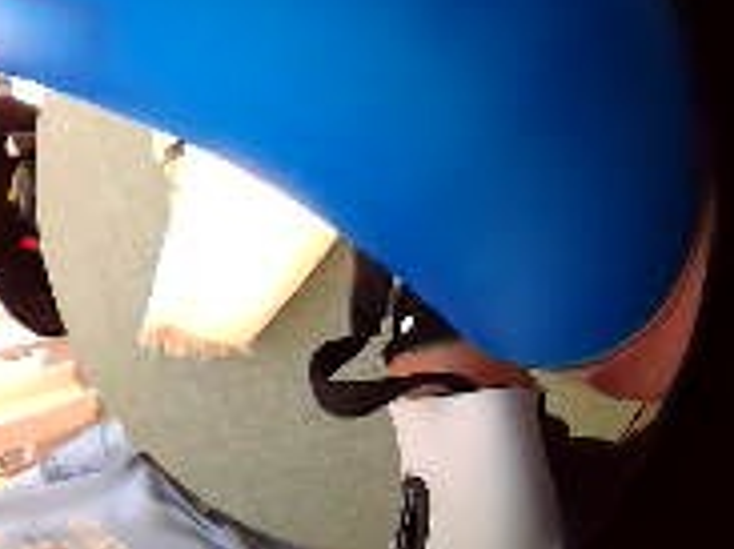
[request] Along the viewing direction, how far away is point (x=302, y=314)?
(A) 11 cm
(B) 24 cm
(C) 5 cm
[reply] B
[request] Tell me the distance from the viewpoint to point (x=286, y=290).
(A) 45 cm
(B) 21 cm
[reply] B
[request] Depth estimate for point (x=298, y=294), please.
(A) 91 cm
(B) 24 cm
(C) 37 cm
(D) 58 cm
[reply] B
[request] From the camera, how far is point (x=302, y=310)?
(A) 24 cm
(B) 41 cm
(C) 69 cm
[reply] A
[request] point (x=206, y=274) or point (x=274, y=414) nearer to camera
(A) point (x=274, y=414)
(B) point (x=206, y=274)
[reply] B
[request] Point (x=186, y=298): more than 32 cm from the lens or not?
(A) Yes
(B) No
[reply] B
